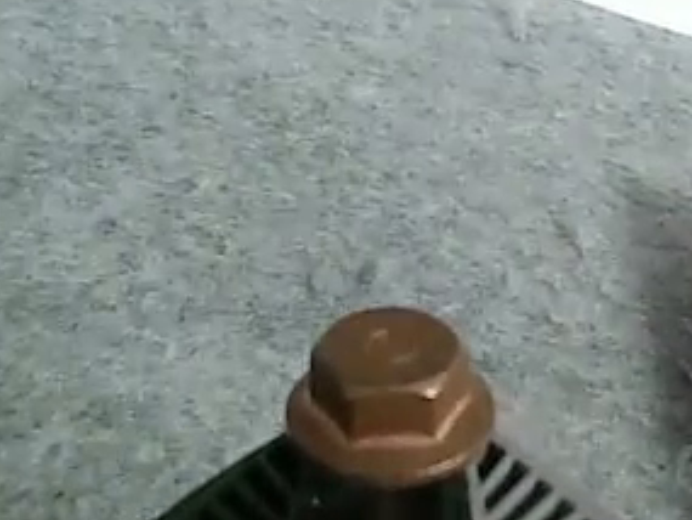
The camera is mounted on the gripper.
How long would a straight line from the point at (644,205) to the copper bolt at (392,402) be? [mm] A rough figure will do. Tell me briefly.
Best guess: 285 millimeters.

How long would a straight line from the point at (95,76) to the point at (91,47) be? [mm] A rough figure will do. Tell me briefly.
Best guess: 14 millimeters.

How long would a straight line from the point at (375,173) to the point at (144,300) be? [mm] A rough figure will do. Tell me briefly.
Best guess: 93 millimeters.

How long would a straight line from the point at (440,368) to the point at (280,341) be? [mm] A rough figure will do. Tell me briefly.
Best guess: 168 millimeters.

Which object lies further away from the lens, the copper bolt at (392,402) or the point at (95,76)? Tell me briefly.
I'd go with the point at (95,76).

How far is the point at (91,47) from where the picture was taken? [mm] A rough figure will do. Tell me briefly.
The camera is 332 millimeters from the point at (91,47).

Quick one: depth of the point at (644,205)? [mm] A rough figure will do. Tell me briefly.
The camera is 367 millimeters from the point at (644,205).

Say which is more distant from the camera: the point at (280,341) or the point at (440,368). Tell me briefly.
Looks like the point at (280,341).

